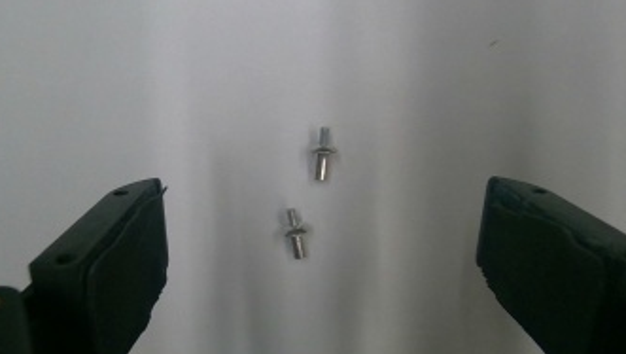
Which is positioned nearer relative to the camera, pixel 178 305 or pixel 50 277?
pixel 50 277

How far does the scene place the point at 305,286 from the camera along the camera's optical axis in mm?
141

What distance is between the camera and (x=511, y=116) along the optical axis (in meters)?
0.144

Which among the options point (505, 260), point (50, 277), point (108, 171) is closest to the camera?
point (50, 277)

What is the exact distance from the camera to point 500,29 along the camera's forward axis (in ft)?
0.464

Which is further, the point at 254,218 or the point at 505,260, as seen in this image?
the point at 254,218

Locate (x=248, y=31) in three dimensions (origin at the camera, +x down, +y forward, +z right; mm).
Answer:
(-48, 133, -21)

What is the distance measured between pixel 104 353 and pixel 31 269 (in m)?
0.018

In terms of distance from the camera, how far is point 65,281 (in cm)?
5.9

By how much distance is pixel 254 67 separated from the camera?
5.26 inches

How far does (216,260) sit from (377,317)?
0.059 m

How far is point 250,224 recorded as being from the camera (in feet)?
0.450

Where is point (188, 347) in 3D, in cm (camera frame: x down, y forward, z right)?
(5.8, 13.8, -4.3)

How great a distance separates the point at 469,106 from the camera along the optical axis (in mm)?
142

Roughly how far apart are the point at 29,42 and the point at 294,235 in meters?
0.107

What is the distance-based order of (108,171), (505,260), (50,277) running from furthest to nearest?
(108,171) > (505,260) > (50,277)

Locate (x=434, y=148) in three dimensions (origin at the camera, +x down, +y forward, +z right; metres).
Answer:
(-0.010, 0.142, 0.041)

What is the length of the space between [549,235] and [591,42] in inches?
4.01

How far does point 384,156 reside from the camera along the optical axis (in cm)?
14.0

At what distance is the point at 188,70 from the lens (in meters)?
0.132

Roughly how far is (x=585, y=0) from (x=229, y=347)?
0.552ft

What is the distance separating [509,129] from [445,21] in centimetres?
4.2

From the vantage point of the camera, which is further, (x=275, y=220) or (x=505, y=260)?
(x=275, y=220)
